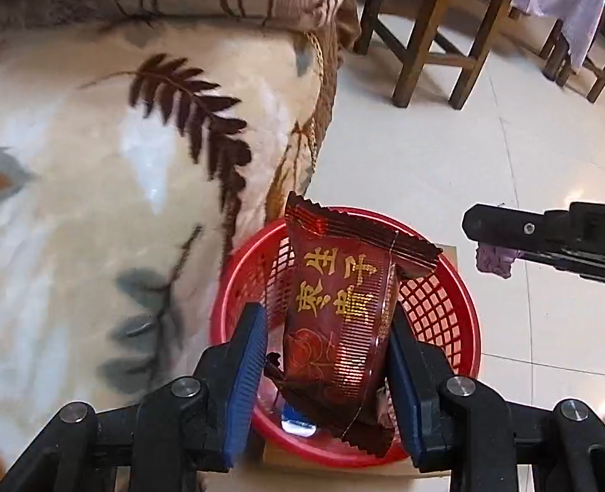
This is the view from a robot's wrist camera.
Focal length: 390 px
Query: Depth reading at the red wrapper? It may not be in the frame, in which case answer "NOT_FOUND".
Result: Around 97 millimeters.
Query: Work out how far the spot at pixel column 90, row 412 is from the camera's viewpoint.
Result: Around 69 millimeters.
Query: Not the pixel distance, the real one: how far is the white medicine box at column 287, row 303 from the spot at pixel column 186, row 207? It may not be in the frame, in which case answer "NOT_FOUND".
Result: NOT_FOUND
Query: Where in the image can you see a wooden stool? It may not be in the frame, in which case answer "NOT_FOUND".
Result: column 443, row 4
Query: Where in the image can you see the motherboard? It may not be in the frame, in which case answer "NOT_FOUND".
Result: NOT_FOUND
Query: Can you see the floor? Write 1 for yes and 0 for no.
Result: 1
